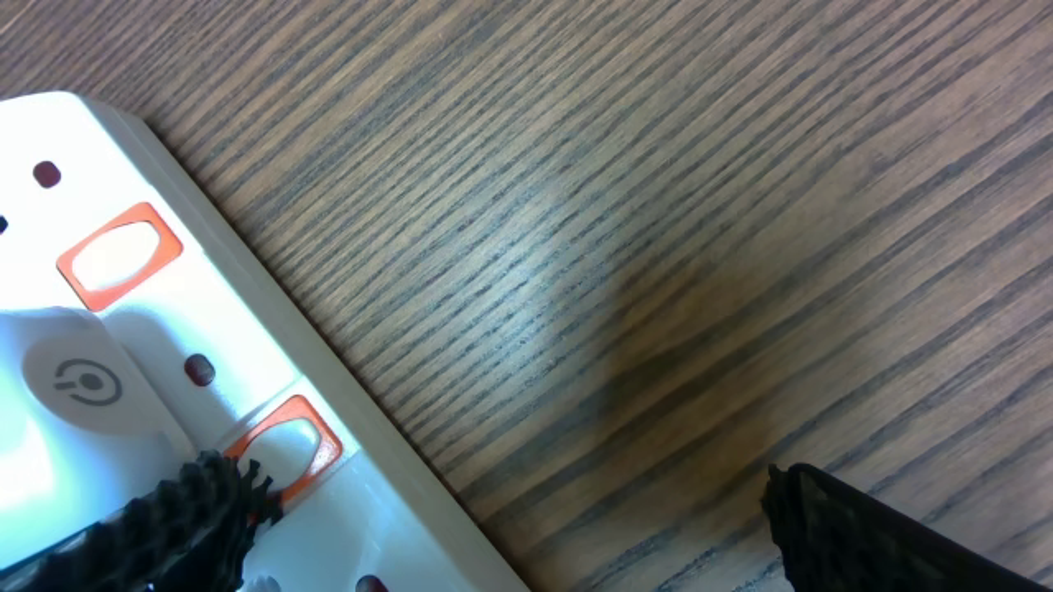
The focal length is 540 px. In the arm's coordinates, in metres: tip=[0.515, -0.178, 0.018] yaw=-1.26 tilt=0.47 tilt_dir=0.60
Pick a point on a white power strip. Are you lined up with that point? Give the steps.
White power strip: pixel (122, 247)
Spot straight below the gripper: (537, 450)
Gap right in the image ≈ -0.087 m
Gap up in the image ≈ 0.045 m
Image right, in the arm's axes = (cos(yaw), sin(yaw)) = (cos(-1.26), sin(-1.26)) = (0.306, -0.952)
Image up, in the arm's axes = (-sin(yaw), cos(yaw)) = (0.952, 0.306)
Move = gap right × image right + gap up × image up = -0.087 × (0.306, -0.952) + 0.045 × (0.952, 0.306) = (0.016, 0.097) m
Goal = tip + move = (0.515, -0.178) + (0.016, 0.097) = (0.531, -0.081) m
Length of the move = √(0.016² + 0.097²) = 0.098 m
Lined up (within 0.02 m)? 0.098 ≥ 0.02, so no
